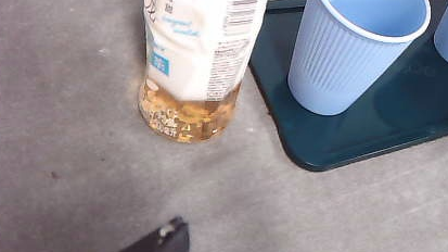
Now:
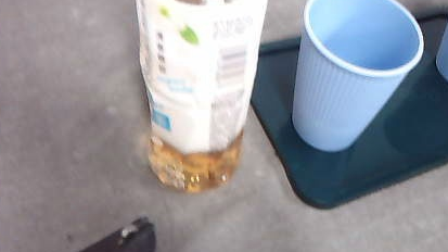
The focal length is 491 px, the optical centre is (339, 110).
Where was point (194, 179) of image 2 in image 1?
[186, 129]
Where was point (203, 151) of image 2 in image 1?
[199, 100]
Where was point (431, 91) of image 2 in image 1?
[426, 66]
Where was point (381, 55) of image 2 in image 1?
[387, 22]
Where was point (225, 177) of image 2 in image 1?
[216, 130]
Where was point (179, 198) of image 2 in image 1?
[169, 146]
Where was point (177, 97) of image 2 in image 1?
[180, 39]
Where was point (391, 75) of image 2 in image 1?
[397, 41]
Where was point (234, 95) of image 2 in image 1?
[239, 44]
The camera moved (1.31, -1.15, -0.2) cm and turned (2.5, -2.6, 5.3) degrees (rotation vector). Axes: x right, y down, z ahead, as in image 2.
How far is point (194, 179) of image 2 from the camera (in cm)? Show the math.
Same point in image 1: (186, 129)
Lens distortion: small
Corrected for the turn = (186, 129) rotated by (-2.5, 2.6, -5.3) degrees = (213, 163)
Disparity in x = 213 − 194 = 19 px
Pixels from centre = 213 − 339 = -126 px
Depth = (focal length × move right − pixels from centre × move ahead) / disparity = (491 × 1.31 − (-126) × (-0.2)) / 19 = (643.21 − 25.2) / 19 = 618.01 / 19 = 32.5 cm
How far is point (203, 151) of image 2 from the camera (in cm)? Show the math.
Same point in image 1: (199, 100)
Lens distortion: small
Corrected for the turn = (199, 100) rotated by (-2.5, 2.6, -5.3) degrees = (223, 133)
Disparity in x = 223 − 203 = 20 px
Pixels from centre = 223 − 339 = -116 px
Depth = (focal length × move right − pixels from centre × move ahead) / disparity = (491 × 1.31 − (-116) × (-0.2)) / 20 = (643.21 − 23.2) / 20 = 620.01 / 20 = 31.0 cm
